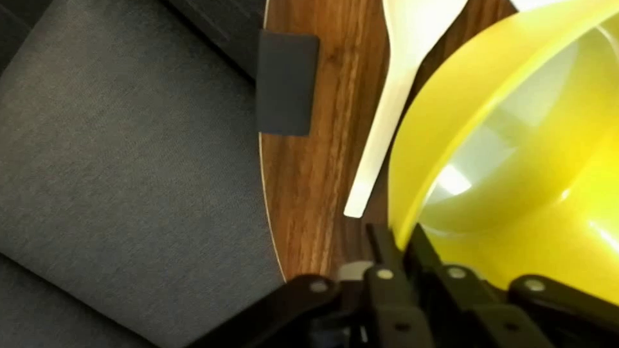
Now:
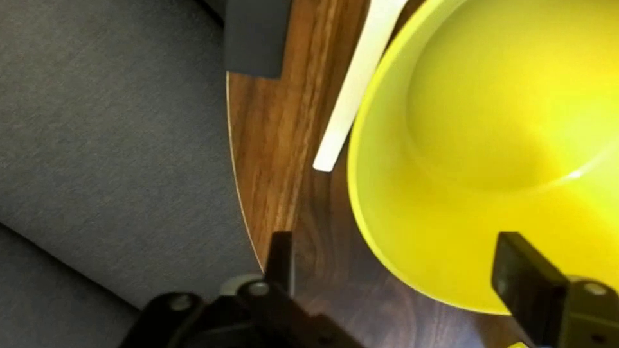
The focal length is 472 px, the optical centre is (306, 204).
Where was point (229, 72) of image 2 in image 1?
[261, 132]
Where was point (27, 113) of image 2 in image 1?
[62, 169]
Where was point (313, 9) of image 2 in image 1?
[336, 72]
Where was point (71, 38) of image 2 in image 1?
[101, 96]
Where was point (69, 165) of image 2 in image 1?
[101, 216]
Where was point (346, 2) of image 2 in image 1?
[367, 64]
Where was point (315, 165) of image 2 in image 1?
[346, 213]
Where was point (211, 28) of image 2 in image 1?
[231, 77]
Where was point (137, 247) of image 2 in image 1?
[168, 292]
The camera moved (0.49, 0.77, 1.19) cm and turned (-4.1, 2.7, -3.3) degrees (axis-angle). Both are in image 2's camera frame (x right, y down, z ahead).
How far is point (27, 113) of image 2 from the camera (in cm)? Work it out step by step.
Match in image 1: (62, 169)
Lens distortion: small
Corrected for the turn = (62, 169) rotated by (4.1, -2.7, 3.3) degrees = (34, 118)
Shift in x = 34 - 27 = 7 px, too small to triangulate
Depth by eye ≈ 92.5 cm
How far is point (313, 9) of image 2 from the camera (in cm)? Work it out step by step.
Match in image 1: (336, 72)
Lens distortion: small
Corrected for the turn = (336, 72) rotated by (4.1, -2.7, 3.3) degrees = (323, 37)
Shift in y = 37 - 9 = 28 px
Pixels from centre = 37 - 204 = -167 px
Depth = (focal length × move down - pixels from centre × move ahead) / shift = (472 × 0.77 - (-167) × 1.19) / 28 = (363.44 - (-198.73)) / 28 = 562.17 / 28 = 20.1 cm
